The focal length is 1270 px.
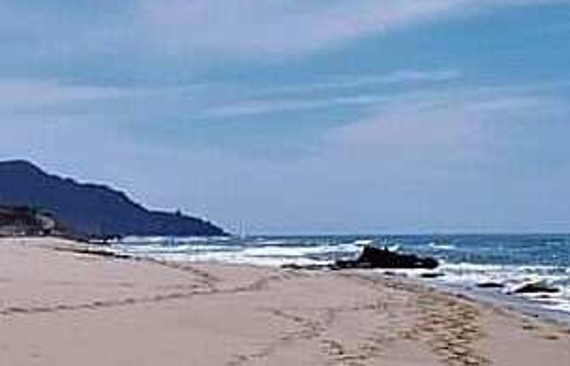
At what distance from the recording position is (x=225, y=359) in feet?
34.8

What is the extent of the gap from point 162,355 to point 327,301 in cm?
1087

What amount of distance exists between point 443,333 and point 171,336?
5302 mm

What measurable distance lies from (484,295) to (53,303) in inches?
731

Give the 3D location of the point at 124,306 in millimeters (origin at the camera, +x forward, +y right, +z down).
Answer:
(15666, -1989, 1535)

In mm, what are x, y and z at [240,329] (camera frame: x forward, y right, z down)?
(13840, -483, 1603)

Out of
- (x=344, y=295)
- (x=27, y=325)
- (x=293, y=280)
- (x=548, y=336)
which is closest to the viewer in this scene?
(x=27, y=325)

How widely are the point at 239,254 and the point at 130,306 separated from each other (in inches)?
2140

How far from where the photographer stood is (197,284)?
76.3 ft

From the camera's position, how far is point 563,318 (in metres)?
23.6

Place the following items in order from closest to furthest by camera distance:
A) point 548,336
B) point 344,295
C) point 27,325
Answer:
1. point 27,325
2. point 548,336
3. point 344,295

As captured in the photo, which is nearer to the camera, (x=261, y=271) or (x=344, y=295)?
(x=344, y=295)

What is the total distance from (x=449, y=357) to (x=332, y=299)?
870cm

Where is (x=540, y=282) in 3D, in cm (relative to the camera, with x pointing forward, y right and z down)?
(3839, 775, 301)

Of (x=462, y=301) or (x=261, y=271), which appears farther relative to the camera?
(x=261, y=271)

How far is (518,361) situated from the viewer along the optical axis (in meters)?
13.6

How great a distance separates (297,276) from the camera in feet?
101

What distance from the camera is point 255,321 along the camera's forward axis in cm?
1512

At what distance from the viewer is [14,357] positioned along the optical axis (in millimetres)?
9279

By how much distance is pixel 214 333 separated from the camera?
42.8ft

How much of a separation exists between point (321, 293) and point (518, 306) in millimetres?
5516

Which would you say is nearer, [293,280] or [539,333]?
[539,333]

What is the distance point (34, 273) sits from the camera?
71.8ft
